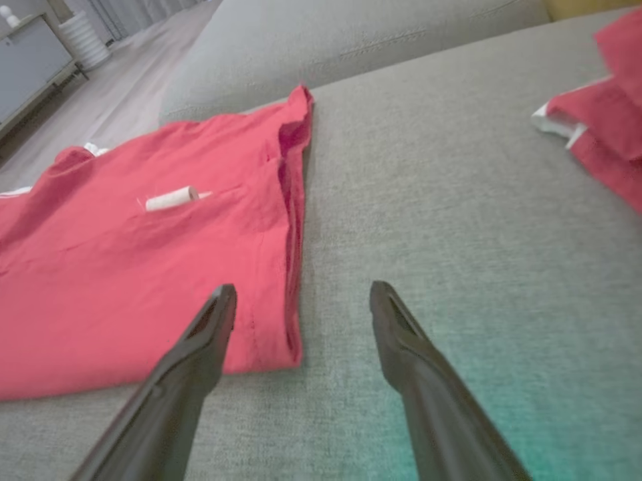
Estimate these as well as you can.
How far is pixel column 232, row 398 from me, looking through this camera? Somewhere near 4.5 inches.
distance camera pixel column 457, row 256 Pixel column 457, row 256 sits about 5.2 inches away.
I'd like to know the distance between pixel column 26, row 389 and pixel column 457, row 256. About 7.9 inches, straight-line.
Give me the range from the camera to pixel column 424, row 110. It's 8.1 inches away.
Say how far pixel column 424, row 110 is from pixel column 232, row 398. Roughly 7.4 inches.
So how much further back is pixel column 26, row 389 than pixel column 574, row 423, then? That's about 1.9 inches.
